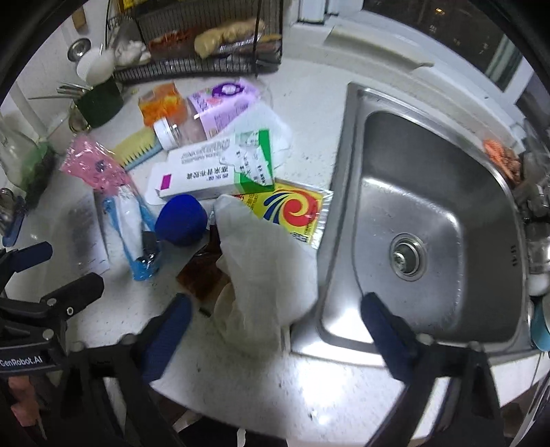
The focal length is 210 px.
| farther one between point (217, 338) and point (119, 101) | Point (119, 101) |
| point (396, 259) vs point (345, 254) depth delta | 21 centimeters |
| point (239, 157) camera distance | 18 centimeters |
| point-to-point distance point (396, 259)–point (345, 254) | 28 centimeters |
| point (192, 178) depth | 18 centimeters |
| range point (119, 101) to point (217, 338) | 44 centimeters |
| point (120, 189) distance to camera | 18 centimeters |
